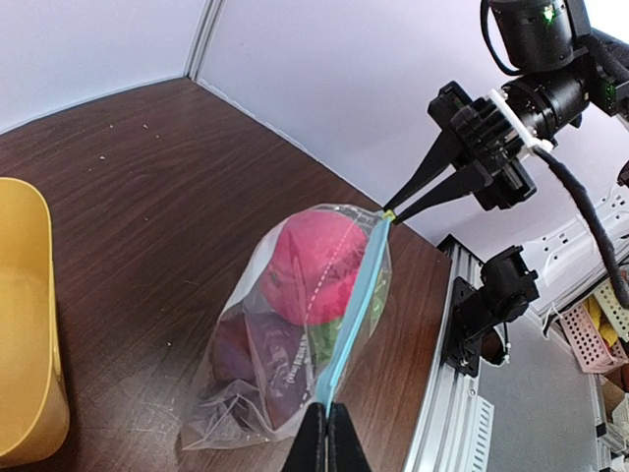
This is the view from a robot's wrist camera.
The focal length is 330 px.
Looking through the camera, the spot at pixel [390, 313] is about 0.446 metres away.
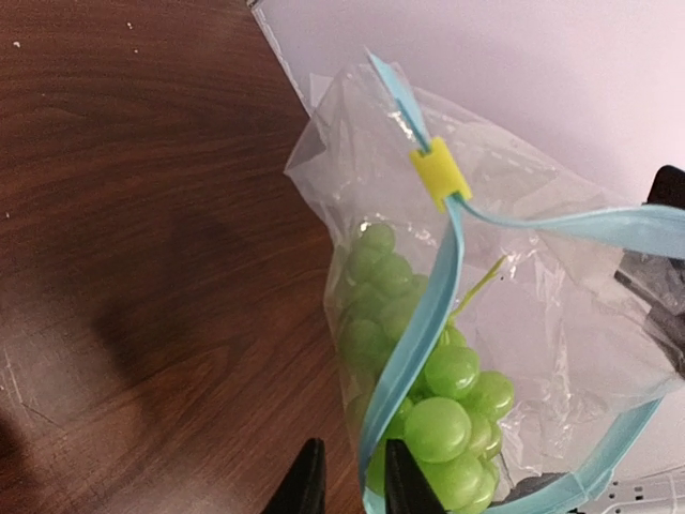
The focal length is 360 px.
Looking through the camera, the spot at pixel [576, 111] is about 0.346 metres away.
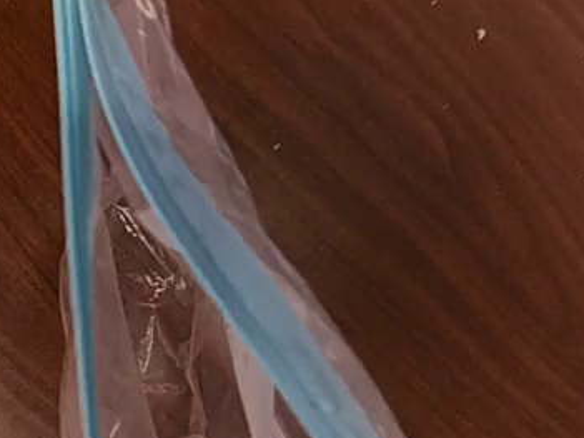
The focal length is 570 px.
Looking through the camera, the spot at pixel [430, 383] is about 0.252 metres away.
